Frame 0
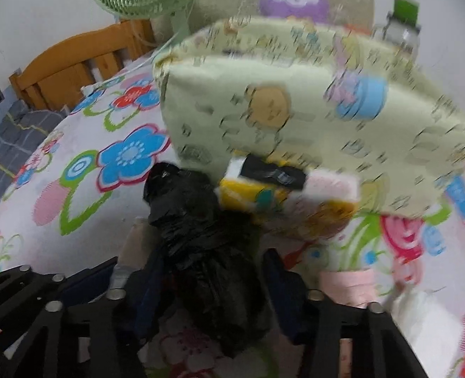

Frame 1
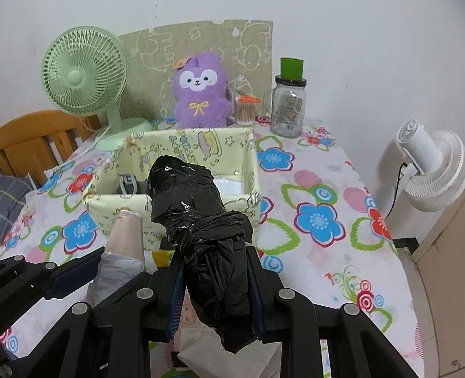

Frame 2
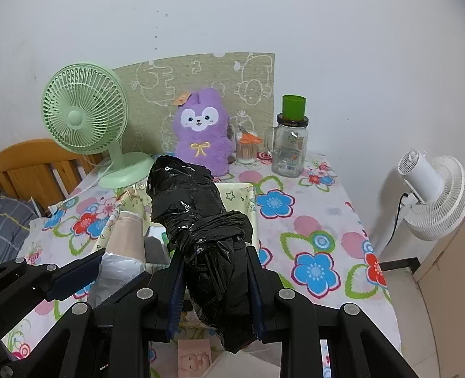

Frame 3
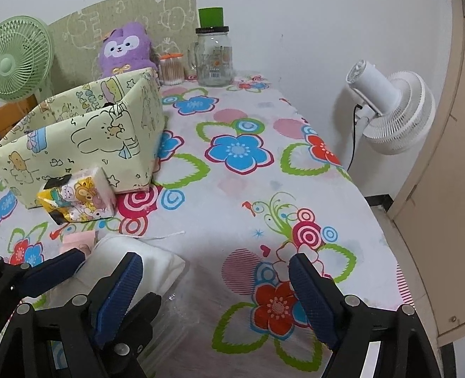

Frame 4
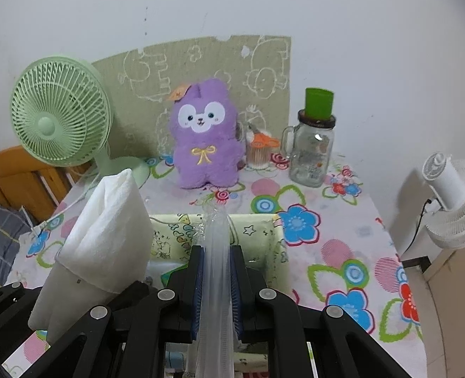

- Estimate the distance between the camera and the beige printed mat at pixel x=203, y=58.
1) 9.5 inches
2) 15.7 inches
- 2
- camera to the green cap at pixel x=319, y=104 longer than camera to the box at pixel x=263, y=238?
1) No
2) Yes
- 2
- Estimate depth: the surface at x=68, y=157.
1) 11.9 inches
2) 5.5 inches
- 1
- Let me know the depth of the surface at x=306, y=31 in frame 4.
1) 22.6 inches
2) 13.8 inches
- 2
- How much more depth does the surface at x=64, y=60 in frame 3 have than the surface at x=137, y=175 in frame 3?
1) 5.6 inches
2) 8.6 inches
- 2
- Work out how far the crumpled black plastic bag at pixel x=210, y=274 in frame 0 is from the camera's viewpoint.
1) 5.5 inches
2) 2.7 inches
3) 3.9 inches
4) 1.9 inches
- 3
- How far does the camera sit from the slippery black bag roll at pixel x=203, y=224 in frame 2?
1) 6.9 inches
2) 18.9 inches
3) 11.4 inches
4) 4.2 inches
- 4
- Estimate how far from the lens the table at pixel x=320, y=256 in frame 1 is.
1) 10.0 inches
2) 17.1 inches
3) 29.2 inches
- 1
